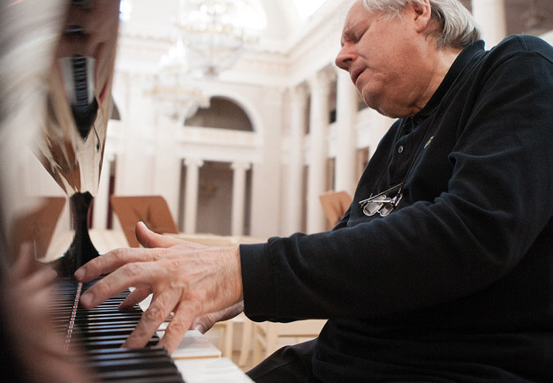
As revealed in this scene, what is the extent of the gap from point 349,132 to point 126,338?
1277 centimetres

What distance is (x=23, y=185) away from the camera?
451 mm

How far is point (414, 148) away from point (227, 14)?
8301 mm

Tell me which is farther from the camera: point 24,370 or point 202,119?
point 202,119

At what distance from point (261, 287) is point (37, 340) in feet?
1.13

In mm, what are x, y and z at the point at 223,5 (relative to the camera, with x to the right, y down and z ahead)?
(-929, -3285, 8766)

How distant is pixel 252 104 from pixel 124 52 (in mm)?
4277

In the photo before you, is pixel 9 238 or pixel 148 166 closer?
pixel 9 238

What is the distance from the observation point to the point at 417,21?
1235 mm

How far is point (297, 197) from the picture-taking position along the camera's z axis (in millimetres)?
16312

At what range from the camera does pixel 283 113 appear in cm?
1684

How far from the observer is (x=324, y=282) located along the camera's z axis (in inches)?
25.8

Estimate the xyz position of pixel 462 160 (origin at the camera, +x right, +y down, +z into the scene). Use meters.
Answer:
(0.29, -0.05, 0.77)

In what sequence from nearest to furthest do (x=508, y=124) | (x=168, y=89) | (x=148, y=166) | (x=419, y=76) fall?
(x=508, y=124) < (x=419, y=76) < (x=168, y=89) < (x=148, y=166)

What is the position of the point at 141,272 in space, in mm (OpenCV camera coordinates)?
(-172, 103, 634)

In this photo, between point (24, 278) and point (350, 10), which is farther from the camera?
point (350, 10)

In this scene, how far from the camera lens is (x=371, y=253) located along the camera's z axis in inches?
26.2

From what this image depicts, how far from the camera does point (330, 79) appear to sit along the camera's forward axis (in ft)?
48.4

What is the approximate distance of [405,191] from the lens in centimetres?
100

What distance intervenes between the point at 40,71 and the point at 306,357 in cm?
95

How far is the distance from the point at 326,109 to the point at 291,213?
3619mm

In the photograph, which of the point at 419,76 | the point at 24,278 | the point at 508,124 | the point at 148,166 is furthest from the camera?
the point at 148,166

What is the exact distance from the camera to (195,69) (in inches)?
406
